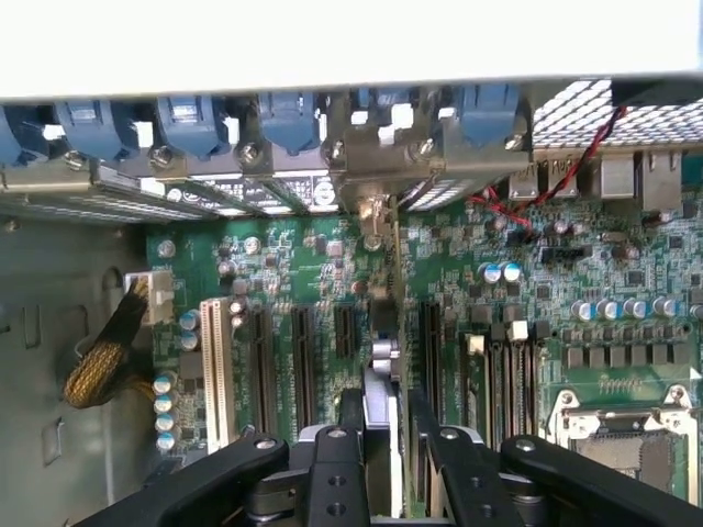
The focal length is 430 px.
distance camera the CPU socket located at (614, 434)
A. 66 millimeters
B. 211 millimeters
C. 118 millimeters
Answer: B. 211 millimeters
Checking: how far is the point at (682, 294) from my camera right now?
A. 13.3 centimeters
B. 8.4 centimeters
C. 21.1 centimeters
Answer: C. 21.1 centimeters
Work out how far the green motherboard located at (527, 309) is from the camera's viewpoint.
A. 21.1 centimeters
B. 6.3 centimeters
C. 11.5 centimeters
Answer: A. 21.1 centimeters
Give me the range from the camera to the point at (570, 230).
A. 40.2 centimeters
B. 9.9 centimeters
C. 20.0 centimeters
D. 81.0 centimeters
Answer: C. 20.0 centimeters
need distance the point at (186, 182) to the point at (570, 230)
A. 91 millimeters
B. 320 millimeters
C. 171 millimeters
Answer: C. 171 millimeters
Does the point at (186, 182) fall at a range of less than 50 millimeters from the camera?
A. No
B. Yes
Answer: A. No
